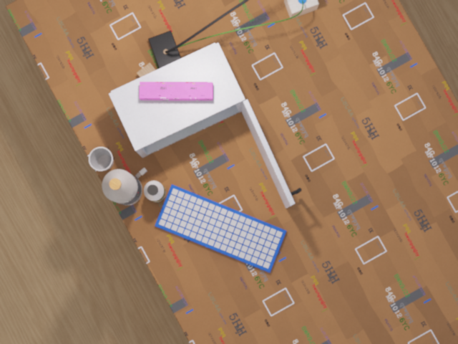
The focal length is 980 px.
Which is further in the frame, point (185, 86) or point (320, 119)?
point (320, 119)

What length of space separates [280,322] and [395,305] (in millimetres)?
333

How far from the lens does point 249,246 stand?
9.277ft

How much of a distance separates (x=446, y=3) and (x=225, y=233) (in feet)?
4.29

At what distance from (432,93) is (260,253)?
685 mm

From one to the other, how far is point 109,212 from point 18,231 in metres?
0.33

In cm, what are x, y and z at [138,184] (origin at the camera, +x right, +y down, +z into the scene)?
(-25.2, 3.5, 273.3)

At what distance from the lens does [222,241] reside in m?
2.83

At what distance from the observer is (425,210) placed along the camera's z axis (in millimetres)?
2849

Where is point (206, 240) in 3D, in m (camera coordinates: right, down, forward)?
(-0.065, 0.196, 2.826)

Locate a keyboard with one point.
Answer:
[220, 228]

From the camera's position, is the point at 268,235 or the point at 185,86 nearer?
the point at 185,86

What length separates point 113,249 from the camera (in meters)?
3.46

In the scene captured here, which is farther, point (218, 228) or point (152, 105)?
point (218, 228)

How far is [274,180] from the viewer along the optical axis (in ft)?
9.16

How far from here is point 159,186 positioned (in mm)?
2743

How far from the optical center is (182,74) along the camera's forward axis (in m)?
2.65

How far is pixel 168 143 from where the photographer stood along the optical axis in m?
2.85
